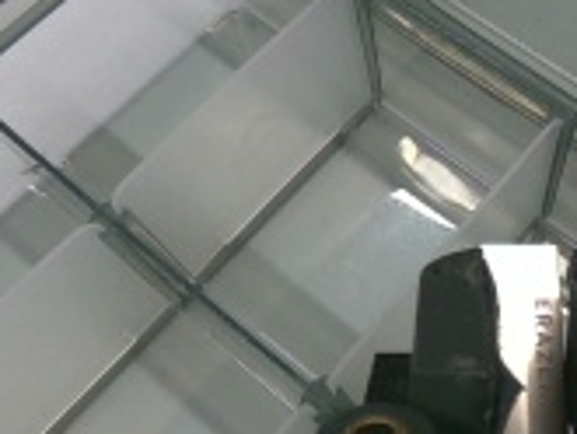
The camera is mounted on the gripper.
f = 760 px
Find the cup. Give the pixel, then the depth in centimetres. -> no cup in view
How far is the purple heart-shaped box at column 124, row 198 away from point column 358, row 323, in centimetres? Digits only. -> not in frame
Is point column 40, row 372 further away from the camera than the compartment box at column 78, row 113? Write 1 for yes and 0 for no. -> 0
